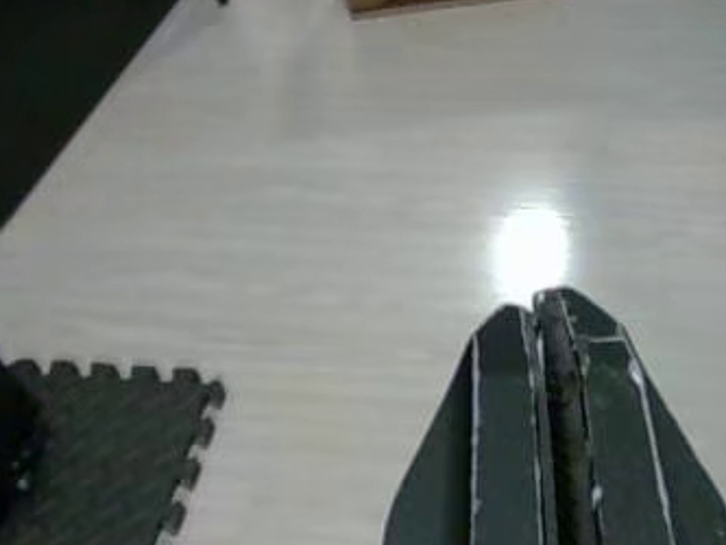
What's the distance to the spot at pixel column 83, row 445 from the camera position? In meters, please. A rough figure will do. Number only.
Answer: 1.06
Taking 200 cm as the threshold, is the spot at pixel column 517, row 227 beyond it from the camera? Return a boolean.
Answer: False
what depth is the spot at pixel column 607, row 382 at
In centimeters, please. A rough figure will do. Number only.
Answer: 8
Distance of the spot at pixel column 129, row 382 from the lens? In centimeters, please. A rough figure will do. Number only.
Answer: 112
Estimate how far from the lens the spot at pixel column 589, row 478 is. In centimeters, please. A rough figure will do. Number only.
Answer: 7
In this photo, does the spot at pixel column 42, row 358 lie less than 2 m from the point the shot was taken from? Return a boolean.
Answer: True
